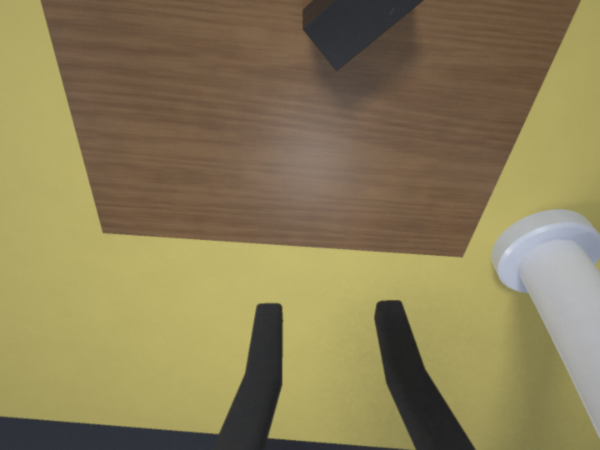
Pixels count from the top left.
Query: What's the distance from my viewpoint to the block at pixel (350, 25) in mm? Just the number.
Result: 241
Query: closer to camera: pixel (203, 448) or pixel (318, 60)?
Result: pixel (318, 60)
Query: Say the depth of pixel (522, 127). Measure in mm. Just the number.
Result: 329
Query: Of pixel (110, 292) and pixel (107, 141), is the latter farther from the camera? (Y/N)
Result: N
